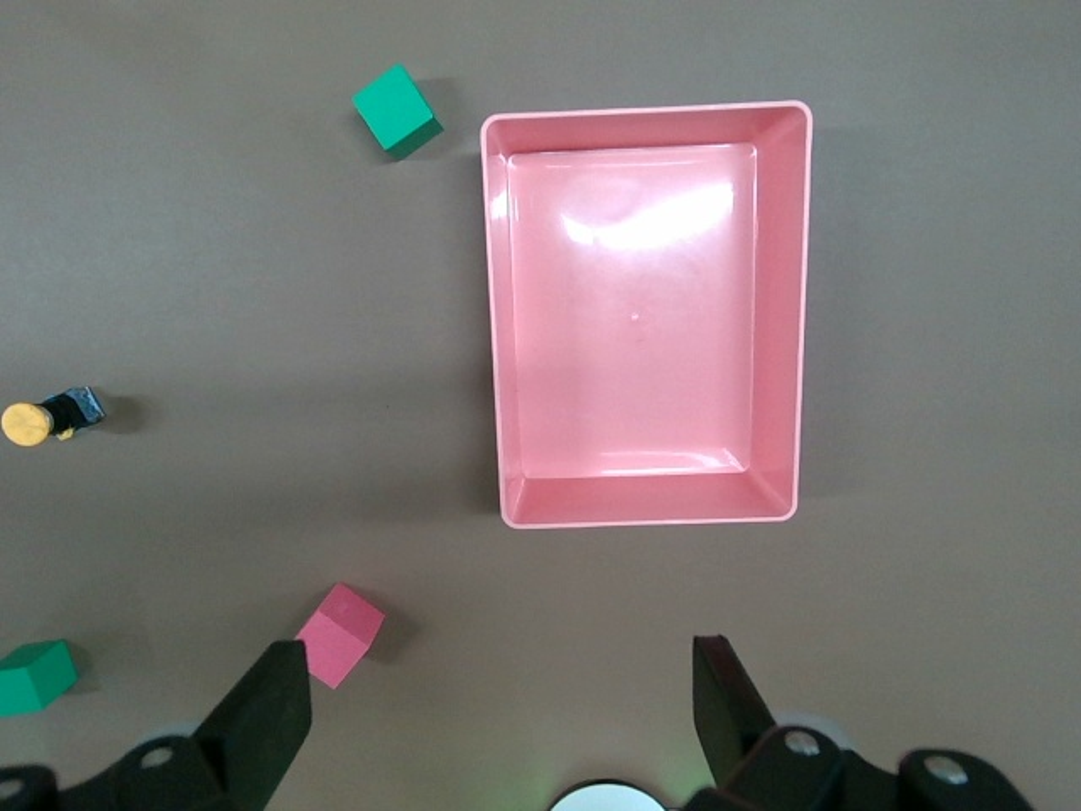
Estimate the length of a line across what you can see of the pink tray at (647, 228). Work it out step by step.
Physical size ≈ 32.5 cm
Opposite edges: (645, 110), (659, 522)
Apparent size = √((659 − 645)² + (522 − 110)²) = 412 px
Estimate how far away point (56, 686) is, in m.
0.669
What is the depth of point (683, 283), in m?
0.589
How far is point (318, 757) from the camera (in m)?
0.712
